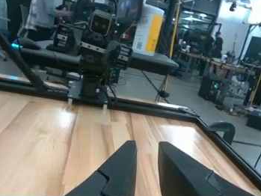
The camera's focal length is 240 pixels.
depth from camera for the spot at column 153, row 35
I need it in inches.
44.6 in
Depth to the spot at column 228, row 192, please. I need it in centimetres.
6.1 cm
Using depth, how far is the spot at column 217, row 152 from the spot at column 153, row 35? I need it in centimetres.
67.4 cm
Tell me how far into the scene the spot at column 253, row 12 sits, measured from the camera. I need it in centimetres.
503.4 cm
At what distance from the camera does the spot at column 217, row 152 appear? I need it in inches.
24.7 in
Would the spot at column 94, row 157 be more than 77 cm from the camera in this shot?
No
